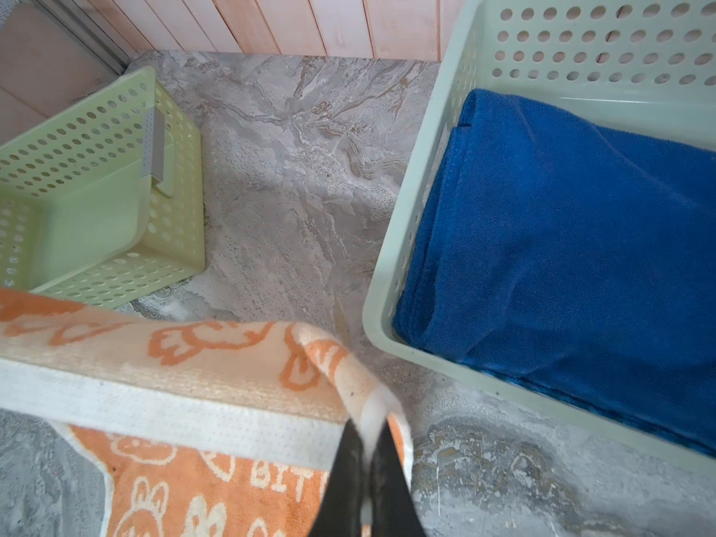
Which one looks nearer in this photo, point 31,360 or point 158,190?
point 31,360

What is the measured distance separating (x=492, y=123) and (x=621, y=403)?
0.164 meters

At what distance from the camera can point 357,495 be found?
0.066 metres

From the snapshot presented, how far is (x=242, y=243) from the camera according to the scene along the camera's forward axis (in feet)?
1.046

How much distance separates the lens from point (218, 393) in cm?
10.2

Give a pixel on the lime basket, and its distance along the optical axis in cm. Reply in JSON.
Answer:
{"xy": [95, 154], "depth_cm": 38.9}

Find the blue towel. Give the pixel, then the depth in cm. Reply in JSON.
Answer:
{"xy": [606, 261], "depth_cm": 16.7}

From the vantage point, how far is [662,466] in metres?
0.176

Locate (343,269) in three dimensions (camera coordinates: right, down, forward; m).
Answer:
(-0.013, 0.001, 0.276)

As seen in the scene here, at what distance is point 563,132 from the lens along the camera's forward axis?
0.600 feet

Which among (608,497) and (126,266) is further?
(126,266)

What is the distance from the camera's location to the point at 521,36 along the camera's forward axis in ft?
0.742

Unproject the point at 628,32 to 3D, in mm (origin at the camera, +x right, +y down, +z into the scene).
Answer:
(183, -149, 195)

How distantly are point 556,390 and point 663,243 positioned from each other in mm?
95

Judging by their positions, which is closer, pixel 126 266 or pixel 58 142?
pixel 126 266

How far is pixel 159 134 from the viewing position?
0.958ft

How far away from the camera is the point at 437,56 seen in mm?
319

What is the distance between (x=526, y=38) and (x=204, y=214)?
0.345 meters
